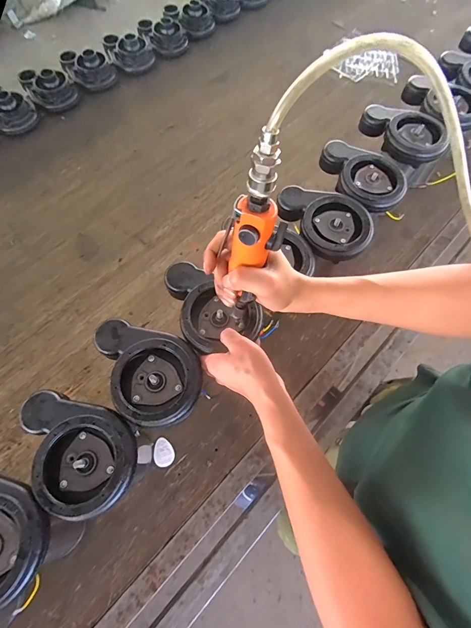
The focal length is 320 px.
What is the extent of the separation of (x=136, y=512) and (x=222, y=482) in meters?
0.148

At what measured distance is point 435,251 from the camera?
28.79 inches

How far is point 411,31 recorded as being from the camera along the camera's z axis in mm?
1186

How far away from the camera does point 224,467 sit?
0.550m

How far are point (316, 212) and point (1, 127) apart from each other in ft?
2.854

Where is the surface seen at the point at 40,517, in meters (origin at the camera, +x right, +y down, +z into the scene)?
(-0.225, 0.235, 0.367)

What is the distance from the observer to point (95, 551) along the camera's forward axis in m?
0.499

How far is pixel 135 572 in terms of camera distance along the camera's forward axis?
1.606 feet

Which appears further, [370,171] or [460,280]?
[370,171]

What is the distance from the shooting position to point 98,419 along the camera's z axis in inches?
15.65

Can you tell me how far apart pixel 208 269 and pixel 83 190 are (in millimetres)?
626

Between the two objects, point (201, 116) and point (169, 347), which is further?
point (201, 116)

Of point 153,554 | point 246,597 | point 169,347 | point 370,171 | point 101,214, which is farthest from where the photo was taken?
point 246,597

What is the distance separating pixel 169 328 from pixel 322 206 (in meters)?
0.368

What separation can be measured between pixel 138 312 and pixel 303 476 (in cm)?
47.2

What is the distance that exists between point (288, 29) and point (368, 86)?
1.175 feet

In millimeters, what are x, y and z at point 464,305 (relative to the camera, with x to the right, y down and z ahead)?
(233, -8, 323)

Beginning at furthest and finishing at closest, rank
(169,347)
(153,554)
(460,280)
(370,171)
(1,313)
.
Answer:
(1,313) → (370,171) → (153,554) → (169,347) → (460,280)

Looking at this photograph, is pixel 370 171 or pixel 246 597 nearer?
pixel 370 171

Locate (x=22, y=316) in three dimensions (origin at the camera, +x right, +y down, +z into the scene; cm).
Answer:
(-44.3, 0.6, 66.1)

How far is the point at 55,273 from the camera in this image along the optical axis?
2.287 feet

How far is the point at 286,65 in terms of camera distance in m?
1.010

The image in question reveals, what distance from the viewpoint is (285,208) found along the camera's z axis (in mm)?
546
